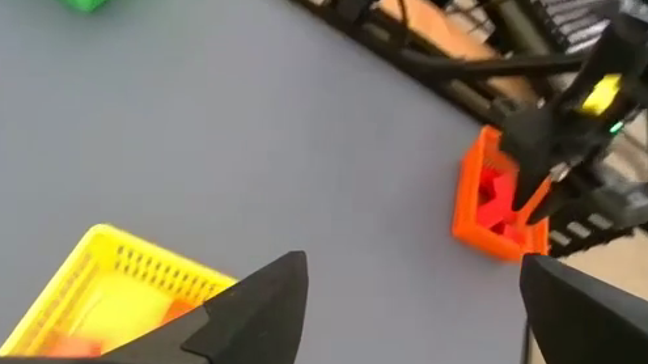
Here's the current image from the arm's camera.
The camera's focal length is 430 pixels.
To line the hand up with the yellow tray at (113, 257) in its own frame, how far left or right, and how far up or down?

Aligning the claw with the yellow tray at (113, 257) in the end effector's frame takes 8.2 in left and 3.6 in down.

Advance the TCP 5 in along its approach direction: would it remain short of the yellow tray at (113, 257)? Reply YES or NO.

YES

